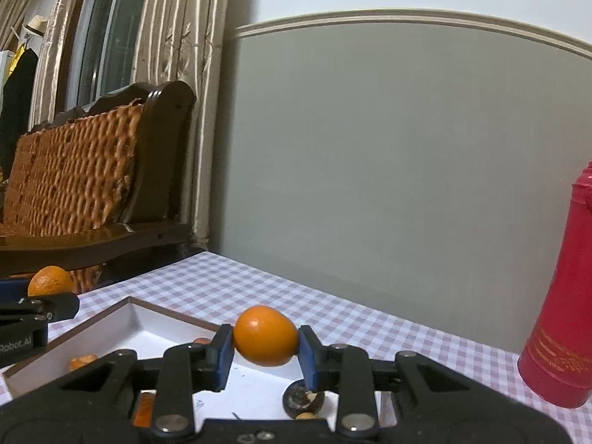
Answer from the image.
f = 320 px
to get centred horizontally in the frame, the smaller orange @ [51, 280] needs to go right.
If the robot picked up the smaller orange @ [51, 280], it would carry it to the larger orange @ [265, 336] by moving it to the right in the frame.
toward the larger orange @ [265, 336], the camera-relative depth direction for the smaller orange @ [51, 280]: closer
